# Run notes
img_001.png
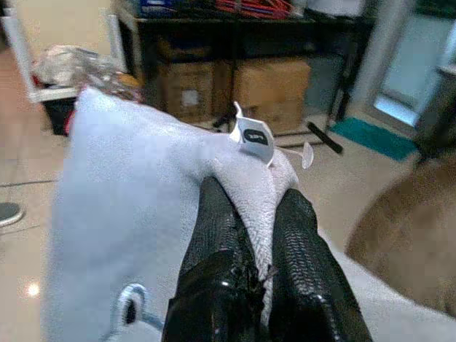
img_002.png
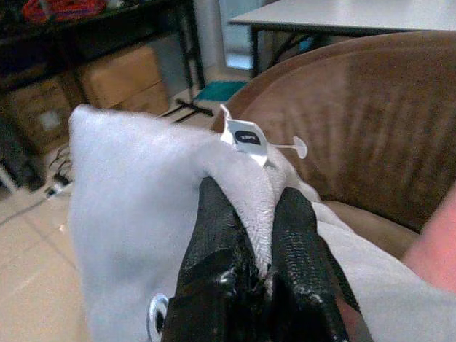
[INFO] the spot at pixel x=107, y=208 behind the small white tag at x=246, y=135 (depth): 34 mm
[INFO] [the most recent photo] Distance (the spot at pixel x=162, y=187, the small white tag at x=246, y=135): 36 mm
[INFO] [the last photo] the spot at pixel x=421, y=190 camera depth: 589 mm
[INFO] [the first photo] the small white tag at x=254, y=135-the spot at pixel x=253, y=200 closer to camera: the spot at pixel x=253, y=200
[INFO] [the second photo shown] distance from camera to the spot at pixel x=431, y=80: 553 mm
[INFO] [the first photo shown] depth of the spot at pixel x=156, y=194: 118 mm
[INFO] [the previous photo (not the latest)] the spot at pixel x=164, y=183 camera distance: 117 mm
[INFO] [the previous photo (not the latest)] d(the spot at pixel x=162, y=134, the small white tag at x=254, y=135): 55 mm
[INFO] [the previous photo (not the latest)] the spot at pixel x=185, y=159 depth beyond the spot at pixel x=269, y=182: 32 mm
